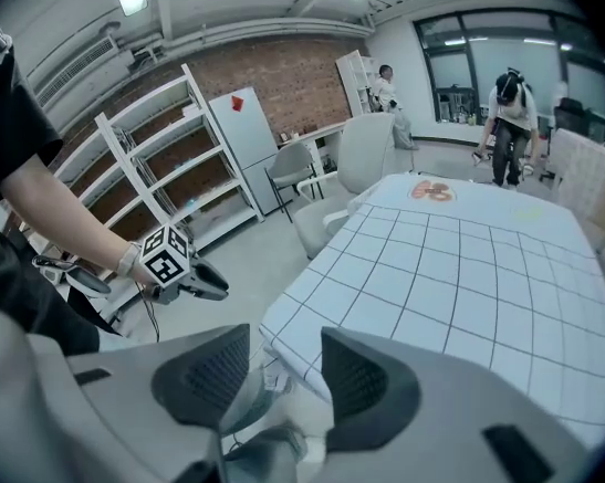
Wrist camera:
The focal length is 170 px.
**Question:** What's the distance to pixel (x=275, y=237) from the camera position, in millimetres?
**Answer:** 1780mm

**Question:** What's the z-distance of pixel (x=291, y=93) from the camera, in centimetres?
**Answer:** 212.7cm

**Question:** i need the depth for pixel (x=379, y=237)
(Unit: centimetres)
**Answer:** 33.6cm

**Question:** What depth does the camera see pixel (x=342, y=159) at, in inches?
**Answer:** 37.4in

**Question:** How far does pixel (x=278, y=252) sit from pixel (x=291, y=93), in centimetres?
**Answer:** 248.0cm

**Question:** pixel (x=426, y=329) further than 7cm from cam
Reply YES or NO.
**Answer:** YES

